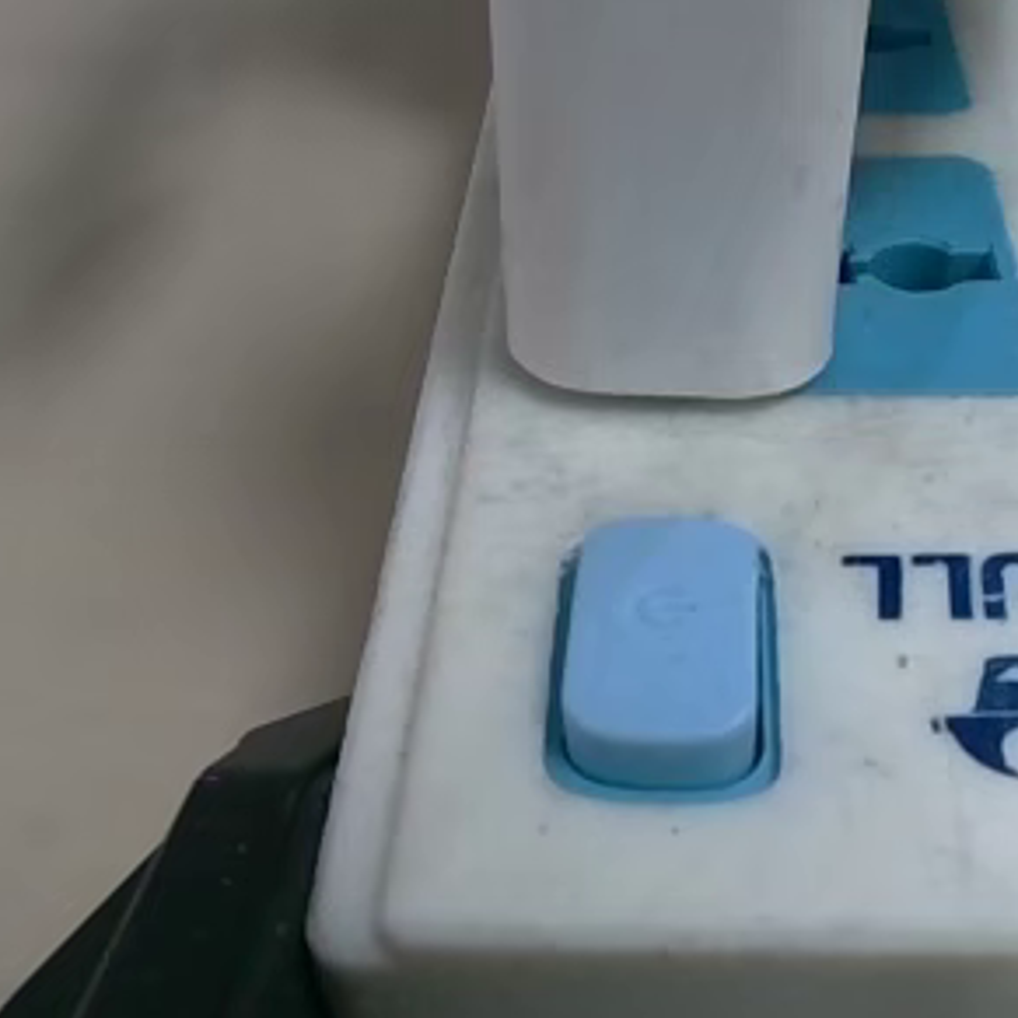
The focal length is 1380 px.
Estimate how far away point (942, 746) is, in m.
0.08
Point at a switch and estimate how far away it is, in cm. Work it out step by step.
Location: (662, 690)
Edge pixels: (562, 652), (761, 658)
Size in the image = sqrt((761 - 562)^2 + (658 - 652)^2) = 199 px
Physical size: about 1.1 cm
Distance from the camera = focal length * physical size / size in the image = 1380 * 1.1 / 199 = 7.6 cm
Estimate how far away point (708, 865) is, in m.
0.07
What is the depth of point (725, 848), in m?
0.07
